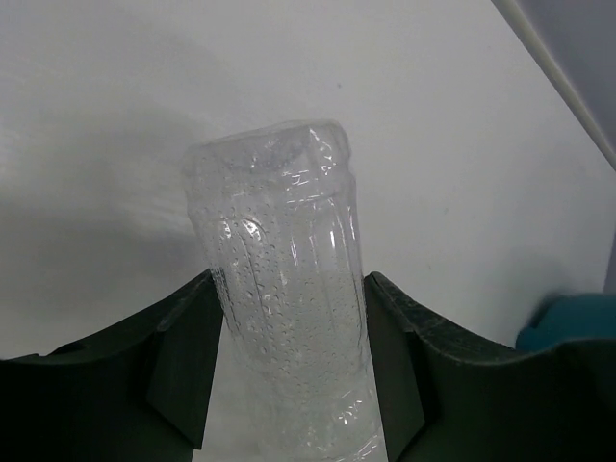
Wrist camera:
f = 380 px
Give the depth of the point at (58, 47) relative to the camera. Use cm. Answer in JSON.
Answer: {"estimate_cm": 14.6}
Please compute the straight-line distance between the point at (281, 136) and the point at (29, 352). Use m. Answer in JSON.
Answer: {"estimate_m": 0.137}
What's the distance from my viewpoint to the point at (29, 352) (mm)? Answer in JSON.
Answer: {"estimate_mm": 148}
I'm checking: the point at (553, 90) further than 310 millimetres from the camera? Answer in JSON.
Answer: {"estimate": true}
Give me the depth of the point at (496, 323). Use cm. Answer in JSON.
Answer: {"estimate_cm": 37.9}
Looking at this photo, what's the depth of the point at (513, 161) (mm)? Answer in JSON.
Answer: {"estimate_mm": 374}
